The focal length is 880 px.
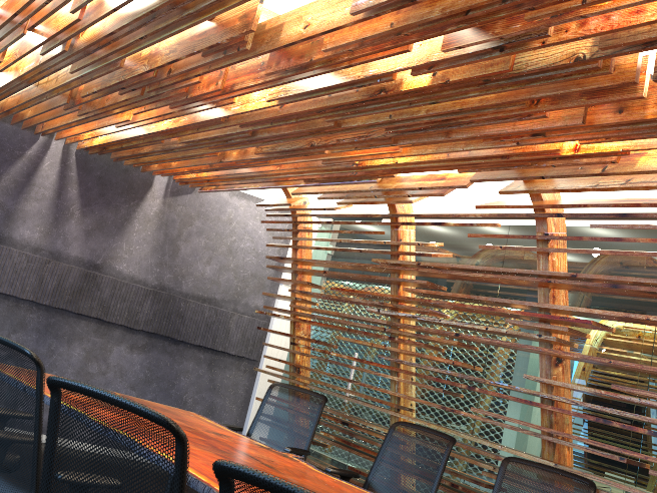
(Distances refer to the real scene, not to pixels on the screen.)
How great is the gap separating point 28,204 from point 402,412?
435 cm

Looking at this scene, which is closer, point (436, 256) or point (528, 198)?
point (436, 256)

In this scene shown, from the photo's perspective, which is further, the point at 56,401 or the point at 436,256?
the point at 436,256

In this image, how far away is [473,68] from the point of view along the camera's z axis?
13.7 ft

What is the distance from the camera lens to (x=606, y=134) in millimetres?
4633

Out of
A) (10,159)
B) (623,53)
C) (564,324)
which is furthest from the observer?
(10,159)

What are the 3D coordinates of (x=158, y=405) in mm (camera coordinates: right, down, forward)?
(-1355, 1241, 7267)

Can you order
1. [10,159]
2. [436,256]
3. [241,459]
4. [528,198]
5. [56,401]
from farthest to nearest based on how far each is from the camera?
[10,159]
[528,198]
[436,256]
[241,459]
[56,401]

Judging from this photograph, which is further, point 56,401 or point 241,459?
point 241,459

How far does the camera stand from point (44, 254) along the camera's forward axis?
9.16 metres

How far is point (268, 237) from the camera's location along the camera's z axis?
1058 cm

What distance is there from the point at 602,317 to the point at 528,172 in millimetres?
974

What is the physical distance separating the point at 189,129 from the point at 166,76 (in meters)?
1.48

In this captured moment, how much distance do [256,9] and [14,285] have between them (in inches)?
225

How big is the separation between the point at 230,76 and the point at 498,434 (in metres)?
3.88

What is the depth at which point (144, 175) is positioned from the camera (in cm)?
971

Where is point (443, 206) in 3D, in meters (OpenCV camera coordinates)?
(1.13, -0.40, 8.84)

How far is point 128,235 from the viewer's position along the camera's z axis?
380 inches

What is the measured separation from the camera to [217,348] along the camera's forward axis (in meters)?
10.2

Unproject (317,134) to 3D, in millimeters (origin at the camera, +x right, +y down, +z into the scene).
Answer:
(-71, -773, 6127)

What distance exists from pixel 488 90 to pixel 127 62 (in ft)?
8.85

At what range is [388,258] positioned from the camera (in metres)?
9.53

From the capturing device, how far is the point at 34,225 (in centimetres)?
908
